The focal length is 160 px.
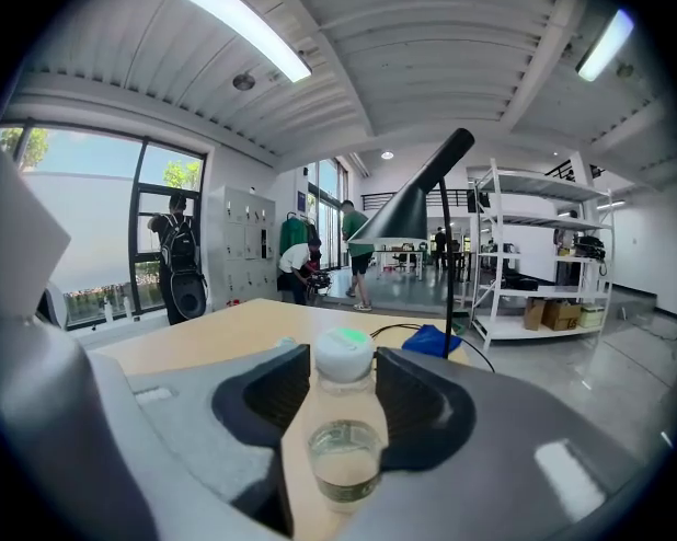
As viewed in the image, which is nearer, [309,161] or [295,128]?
[295,128]

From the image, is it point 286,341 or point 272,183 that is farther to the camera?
point 272,183

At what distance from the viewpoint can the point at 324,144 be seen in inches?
87.49

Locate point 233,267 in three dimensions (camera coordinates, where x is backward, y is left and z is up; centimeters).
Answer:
(-183.5, 127.3, 3.2)

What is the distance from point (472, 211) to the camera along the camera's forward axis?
1.691m

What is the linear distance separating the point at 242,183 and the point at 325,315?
2.675m

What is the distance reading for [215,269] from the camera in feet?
5.914

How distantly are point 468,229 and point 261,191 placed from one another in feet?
23.555

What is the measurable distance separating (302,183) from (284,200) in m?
0.888

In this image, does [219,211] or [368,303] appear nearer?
[219,211]

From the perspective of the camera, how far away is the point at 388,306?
8.151 feet

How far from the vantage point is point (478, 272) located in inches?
65.46

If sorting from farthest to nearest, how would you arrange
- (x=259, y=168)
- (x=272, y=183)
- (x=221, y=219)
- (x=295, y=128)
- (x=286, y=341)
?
(x=272, y=183)
(x=259, y=168)
(x=295, y=128)
(x=221, y=219)
(x=286, y=341)

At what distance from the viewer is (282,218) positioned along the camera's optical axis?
3.177 meters

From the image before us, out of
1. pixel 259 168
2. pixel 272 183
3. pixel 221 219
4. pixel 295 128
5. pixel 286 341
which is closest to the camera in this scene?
pixel 286 341

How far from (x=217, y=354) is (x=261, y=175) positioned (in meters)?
3.092

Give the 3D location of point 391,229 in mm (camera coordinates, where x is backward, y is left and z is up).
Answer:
(-275, -92, 72)

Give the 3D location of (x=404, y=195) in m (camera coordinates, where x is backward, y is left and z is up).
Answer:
(-0.272, -0.119, 0.136)

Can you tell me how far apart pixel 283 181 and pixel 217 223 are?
1.905 m

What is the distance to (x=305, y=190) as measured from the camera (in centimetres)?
380.9

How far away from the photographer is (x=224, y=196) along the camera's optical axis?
1.628 meters

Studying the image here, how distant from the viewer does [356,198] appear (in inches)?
213.89

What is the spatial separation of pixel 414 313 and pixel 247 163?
352.9 centimetres
